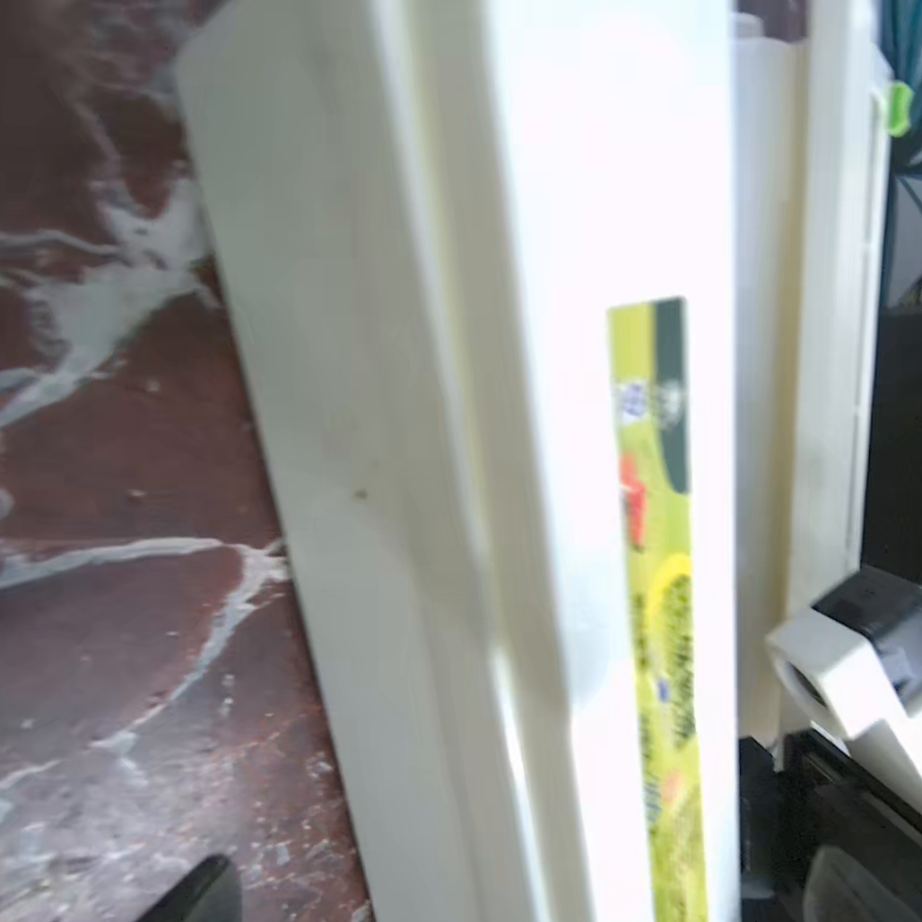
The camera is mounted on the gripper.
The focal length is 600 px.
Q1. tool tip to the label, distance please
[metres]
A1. 0.081 meters

